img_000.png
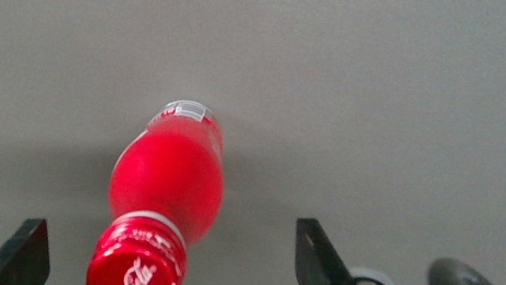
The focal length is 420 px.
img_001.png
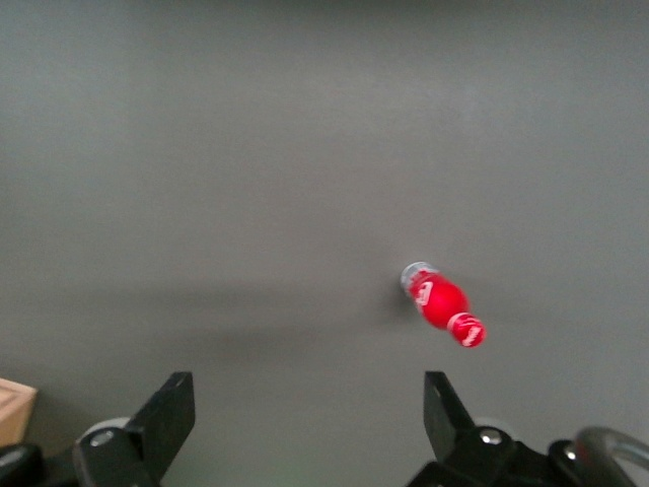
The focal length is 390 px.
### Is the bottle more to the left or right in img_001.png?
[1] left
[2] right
2

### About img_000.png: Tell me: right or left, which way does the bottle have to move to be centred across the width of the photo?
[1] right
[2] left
1

